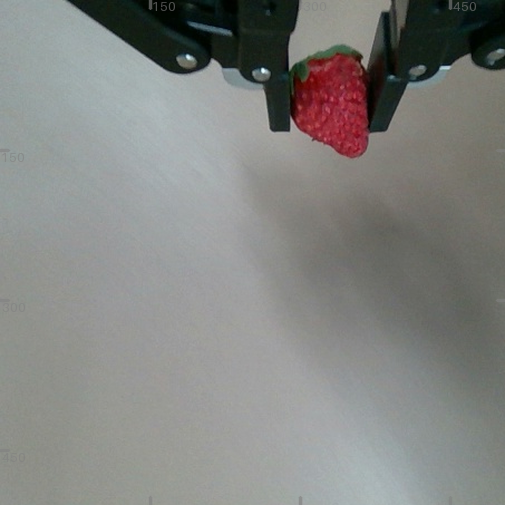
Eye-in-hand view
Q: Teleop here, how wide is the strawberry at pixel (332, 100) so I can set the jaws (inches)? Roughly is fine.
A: 1
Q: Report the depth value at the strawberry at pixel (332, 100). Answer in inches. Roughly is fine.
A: 5
